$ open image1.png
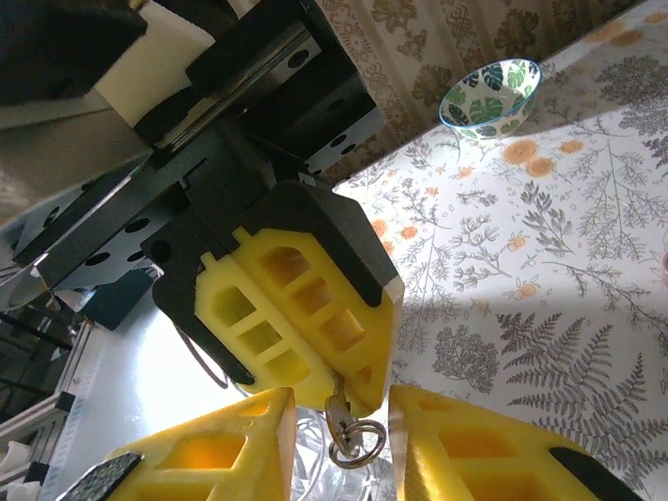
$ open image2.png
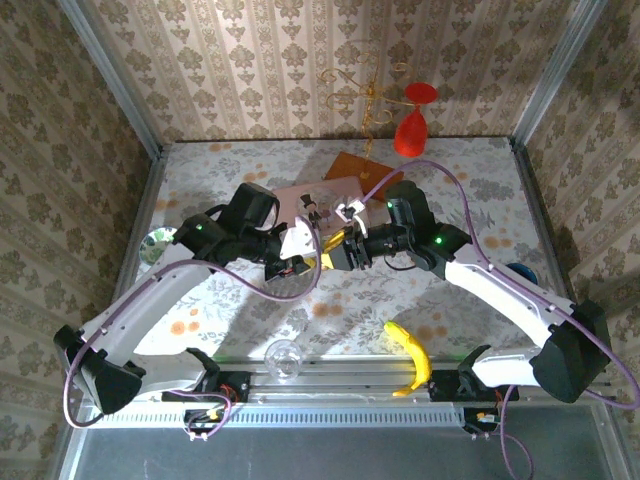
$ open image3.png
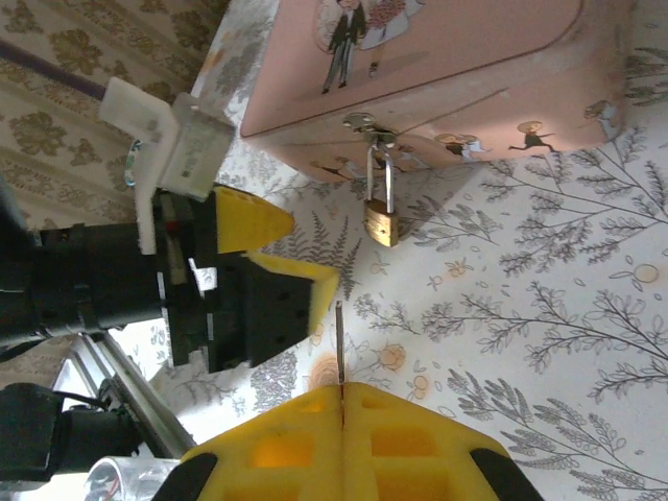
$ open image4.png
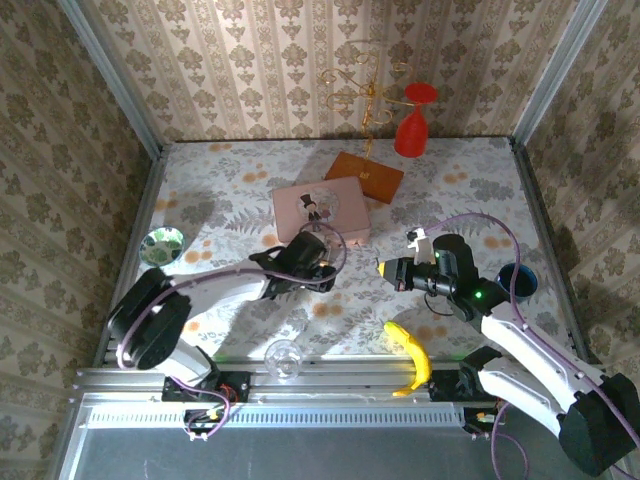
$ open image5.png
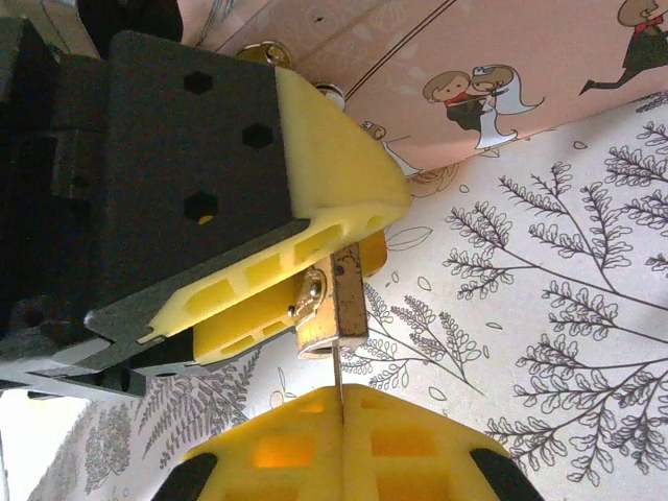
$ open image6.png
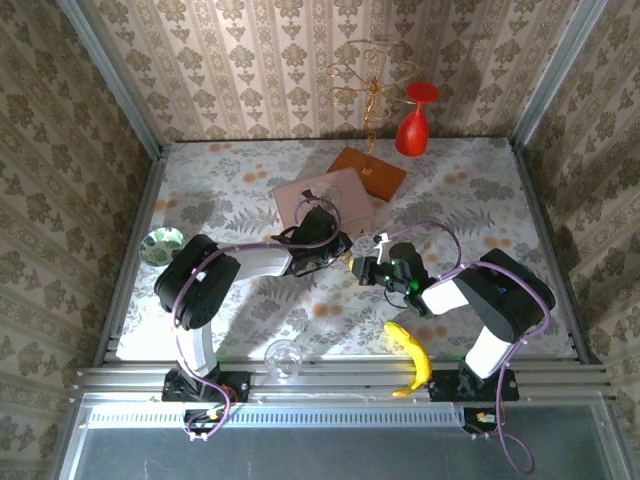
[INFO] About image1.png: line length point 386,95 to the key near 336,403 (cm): 62
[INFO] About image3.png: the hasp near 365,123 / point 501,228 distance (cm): 10
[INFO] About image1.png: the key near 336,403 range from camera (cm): 10
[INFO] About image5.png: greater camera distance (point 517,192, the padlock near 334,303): point 517,192
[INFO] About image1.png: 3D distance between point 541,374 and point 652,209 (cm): 18
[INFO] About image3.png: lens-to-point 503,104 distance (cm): 20
